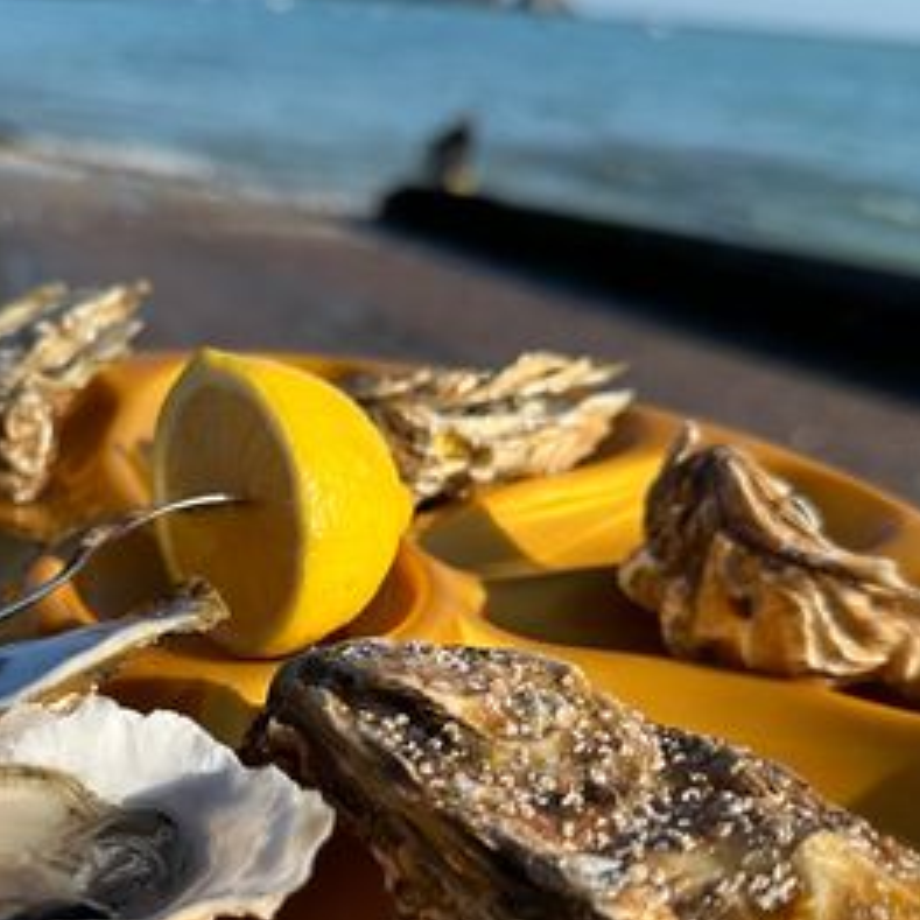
Prompt: Please report the distance between the lens and the half lemon at (285,491). [mm] Return JSON.
Response: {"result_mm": 293}

